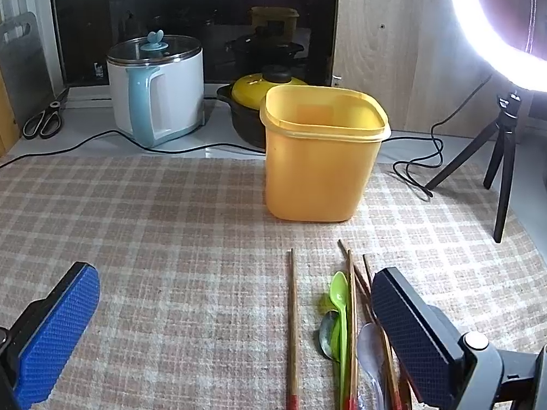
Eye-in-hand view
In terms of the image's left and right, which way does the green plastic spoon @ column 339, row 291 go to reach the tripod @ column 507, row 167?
right

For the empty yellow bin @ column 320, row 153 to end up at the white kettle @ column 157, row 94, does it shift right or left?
left

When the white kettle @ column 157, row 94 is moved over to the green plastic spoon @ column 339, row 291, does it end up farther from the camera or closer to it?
closer

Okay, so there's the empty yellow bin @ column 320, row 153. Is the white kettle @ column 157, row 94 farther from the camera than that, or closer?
farther

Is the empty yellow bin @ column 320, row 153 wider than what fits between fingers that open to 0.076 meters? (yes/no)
yes

